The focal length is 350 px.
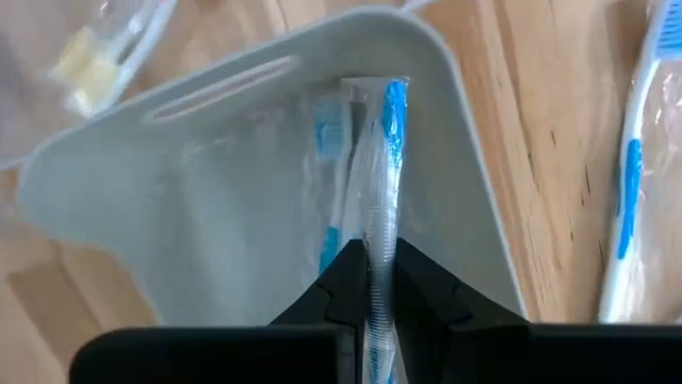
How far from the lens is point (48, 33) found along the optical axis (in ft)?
0.558

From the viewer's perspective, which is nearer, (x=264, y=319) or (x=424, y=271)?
(x=424, y=271)

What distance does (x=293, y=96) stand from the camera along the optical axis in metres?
0.165

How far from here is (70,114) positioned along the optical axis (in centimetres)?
17.9

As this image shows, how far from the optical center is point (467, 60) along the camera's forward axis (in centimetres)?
16.5

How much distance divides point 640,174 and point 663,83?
4.4cm

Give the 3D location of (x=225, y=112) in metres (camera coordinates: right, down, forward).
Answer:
(-0.058, -0.037, 0.162)

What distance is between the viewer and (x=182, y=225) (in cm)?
18.8

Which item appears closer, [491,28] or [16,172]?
[491,28]

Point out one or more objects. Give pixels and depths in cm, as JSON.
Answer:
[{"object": "wrapped blue toothbrush", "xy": [388, 160], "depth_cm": 9.0}]

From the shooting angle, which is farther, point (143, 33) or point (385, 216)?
point (143, 33)

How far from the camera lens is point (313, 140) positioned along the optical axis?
0.170m

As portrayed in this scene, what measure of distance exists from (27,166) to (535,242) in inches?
8.51

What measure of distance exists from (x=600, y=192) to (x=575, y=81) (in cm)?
5.9

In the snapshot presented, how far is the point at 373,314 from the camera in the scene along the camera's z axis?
90 mm

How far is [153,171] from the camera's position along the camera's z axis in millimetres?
167

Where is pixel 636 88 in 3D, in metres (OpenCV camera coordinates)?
(0.136, -0.049, 0.160)

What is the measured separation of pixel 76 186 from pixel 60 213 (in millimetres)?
10
